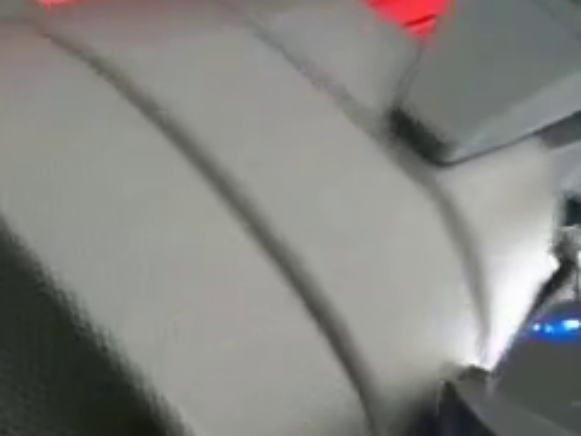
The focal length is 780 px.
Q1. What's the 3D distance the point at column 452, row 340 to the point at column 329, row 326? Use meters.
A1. 0.023 m

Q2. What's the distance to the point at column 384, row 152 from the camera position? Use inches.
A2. 4.7 in

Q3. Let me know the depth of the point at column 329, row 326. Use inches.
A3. 3.9 in

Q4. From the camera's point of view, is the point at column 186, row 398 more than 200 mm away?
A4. No

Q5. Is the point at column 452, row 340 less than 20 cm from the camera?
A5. Yes

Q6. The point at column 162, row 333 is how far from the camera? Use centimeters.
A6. 8.9 cm

